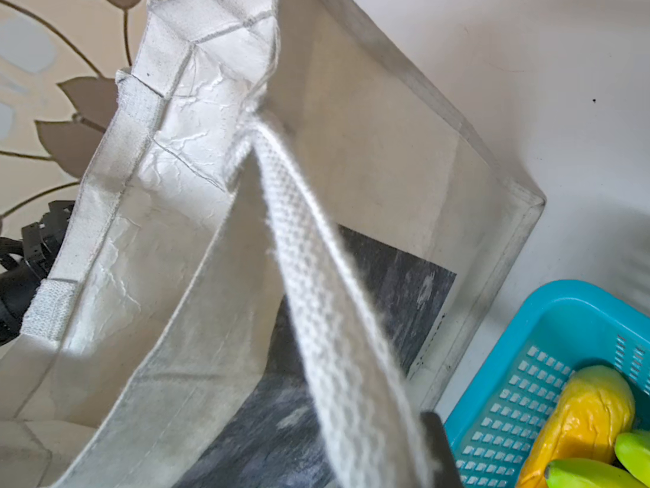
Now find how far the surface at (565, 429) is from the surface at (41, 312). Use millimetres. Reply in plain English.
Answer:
Somewhere around 375mm.
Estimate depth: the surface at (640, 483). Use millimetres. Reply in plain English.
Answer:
About 216mm.
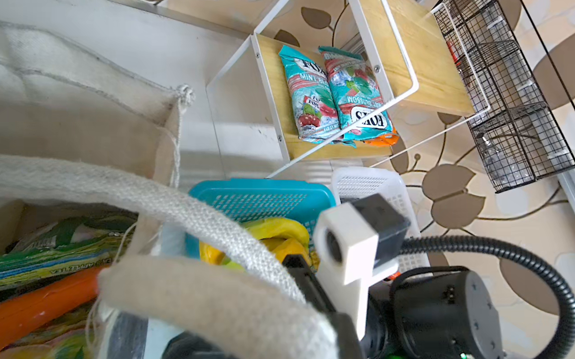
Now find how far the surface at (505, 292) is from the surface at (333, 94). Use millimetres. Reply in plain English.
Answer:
Somewhere around 577mm.
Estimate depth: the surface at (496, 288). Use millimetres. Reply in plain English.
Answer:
About 648mm.
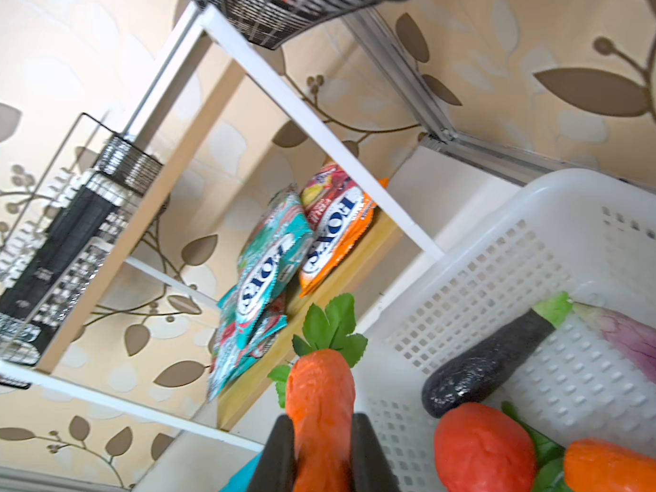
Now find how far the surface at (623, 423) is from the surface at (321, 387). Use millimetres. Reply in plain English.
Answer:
Somewhere around 269mm.
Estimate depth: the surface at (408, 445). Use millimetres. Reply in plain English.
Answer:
About 280mm.
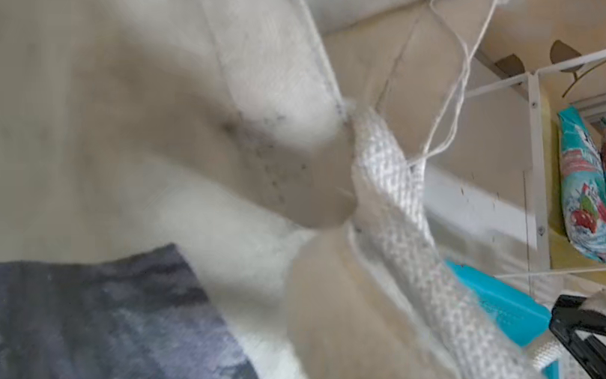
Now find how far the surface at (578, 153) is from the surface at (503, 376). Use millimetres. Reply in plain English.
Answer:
Somewhere around 473mm.
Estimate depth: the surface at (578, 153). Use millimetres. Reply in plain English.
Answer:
About 477mm.
